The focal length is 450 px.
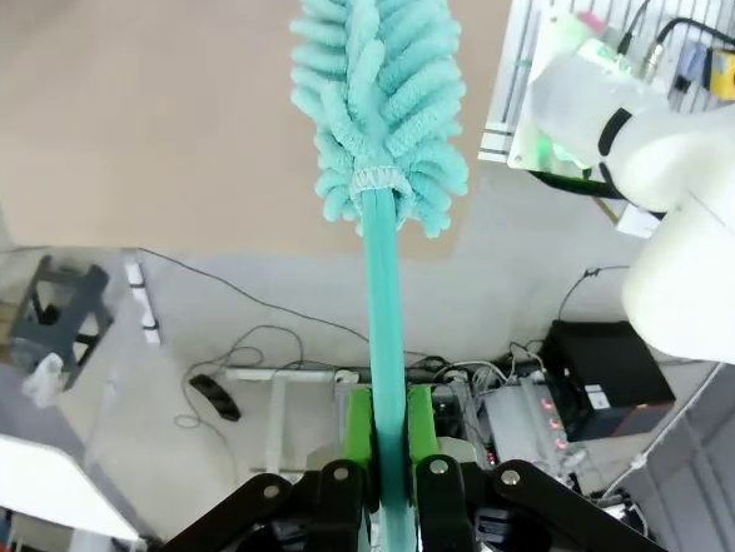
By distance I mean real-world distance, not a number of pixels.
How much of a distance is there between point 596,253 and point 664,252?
1.546 meters

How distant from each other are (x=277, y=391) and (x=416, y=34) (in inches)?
74.98

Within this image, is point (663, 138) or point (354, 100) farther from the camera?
point (663, 138)

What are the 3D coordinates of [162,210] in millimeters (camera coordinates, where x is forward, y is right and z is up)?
(487, -237, 76)

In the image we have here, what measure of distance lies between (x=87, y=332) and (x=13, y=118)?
1.554 metres

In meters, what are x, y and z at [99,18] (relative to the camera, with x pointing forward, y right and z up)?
(0.344, -0.265, 0.257)

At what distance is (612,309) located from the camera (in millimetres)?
1893

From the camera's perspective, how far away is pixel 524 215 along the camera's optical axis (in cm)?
156.0

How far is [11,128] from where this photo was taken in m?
0.397

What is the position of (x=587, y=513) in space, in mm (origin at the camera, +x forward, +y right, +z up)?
(80, 48, -51)

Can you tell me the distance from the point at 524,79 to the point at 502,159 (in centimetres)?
12.3

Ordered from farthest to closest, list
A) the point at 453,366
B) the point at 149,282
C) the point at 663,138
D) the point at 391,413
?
the point at 453,366 > the point at 149,282 > the point at 663,138 > the point at 391,413

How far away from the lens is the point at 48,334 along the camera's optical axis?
133.6 cm

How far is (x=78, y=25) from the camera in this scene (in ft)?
1.125

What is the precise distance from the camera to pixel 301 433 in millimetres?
2254

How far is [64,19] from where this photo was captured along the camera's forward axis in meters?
0.335

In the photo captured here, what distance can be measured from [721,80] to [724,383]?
2.830 metres

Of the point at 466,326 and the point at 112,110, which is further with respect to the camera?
the point at 466,326

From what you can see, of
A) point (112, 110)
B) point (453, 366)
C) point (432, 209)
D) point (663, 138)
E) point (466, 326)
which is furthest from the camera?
point (453, 366)

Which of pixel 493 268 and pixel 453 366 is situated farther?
pixel 453 366

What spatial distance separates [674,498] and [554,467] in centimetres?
232.0

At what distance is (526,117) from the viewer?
0.578m

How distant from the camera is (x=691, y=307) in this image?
29.2cm
